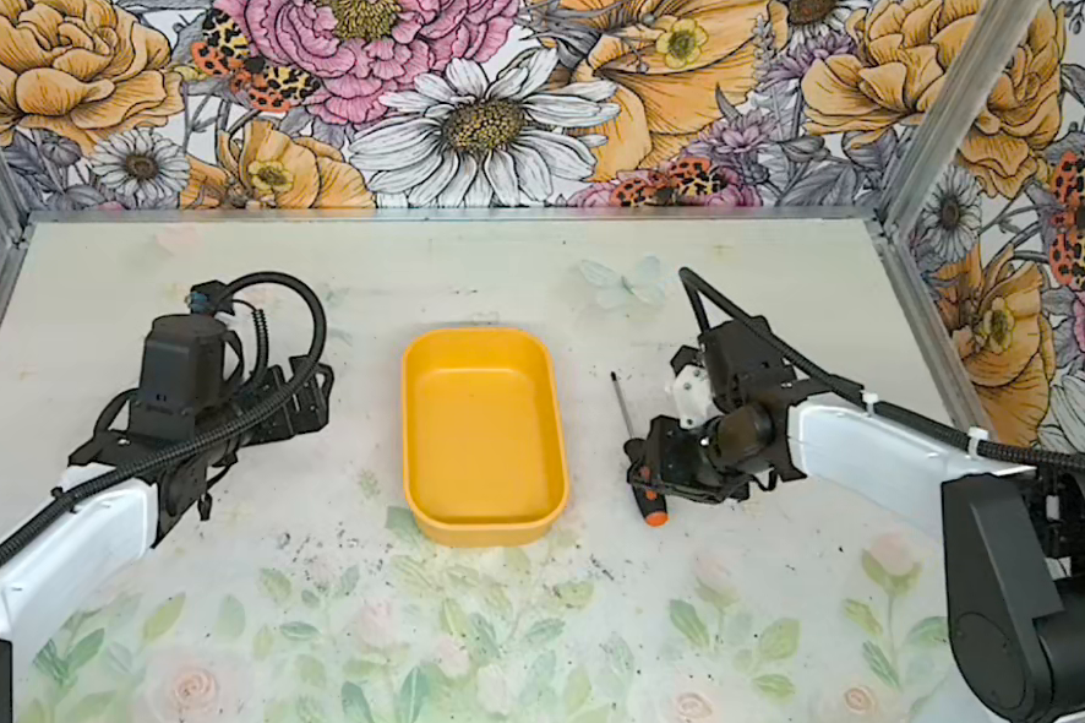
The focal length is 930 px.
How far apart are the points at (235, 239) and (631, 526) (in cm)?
62.2
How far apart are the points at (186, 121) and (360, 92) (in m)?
0.224
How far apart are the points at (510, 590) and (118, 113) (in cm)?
74.0
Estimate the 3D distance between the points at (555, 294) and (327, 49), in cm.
40.6
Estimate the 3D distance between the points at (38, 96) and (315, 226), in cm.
37.4
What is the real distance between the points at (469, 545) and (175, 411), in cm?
38.1
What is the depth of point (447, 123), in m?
1.166
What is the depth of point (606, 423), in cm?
105.9
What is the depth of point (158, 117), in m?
1.165
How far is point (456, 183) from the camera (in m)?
1.245
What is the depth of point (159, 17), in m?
1.053
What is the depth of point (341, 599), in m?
0.908
